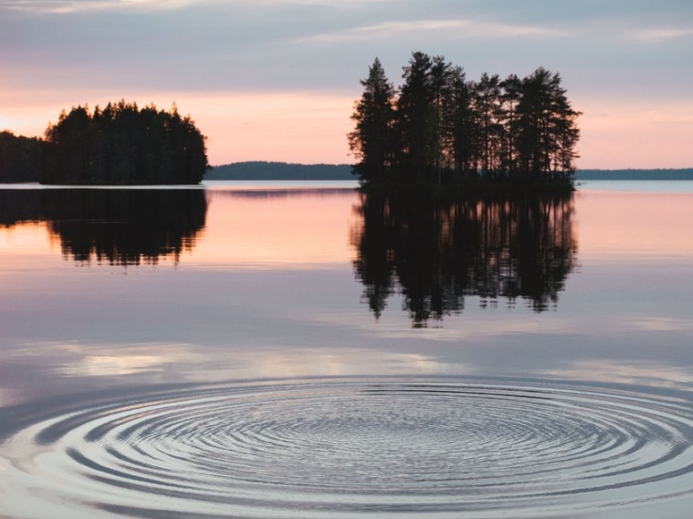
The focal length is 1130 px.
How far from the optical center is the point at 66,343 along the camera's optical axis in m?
20.6

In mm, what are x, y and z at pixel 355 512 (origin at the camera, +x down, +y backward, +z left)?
(2277, -10064, -80)

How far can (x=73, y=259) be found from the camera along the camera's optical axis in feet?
132

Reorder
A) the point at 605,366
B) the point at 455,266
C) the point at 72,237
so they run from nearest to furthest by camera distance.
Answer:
the point at 605,366 < the point at 455,266 < the point at 72,237

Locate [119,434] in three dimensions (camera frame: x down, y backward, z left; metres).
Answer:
(2.05, -13.23, 2.66)

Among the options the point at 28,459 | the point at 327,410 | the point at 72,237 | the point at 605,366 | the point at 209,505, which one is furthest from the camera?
the point at 72,237

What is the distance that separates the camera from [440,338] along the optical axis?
20949 mm

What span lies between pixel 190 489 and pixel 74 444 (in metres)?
2.50

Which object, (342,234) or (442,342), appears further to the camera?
(342,234)

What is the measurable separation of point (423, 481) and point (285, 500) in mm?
1472

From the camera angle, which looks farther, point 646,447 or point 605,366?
point 605,366

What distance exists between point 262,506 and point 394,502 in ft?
4.02

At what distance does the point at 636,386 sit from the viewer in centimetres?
1596

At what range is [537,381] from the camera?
1635 cm

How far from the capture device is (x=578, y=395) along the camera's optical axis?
15279 millimetres

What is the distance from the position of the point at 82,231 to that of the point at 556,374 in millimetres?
44359

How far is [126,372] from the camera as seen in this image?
57.0 ft

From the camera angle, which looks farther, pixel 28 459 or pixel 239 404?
pixel 239 404

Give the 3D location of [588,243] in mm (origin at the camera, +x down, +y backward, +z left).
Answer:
(-669, -47998, -10389)

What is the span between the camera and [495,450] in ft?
40.2

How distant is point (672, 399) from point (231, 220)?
2349 inches

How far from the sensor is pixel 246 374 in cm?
1706

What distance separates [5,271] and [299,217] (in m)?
41.9
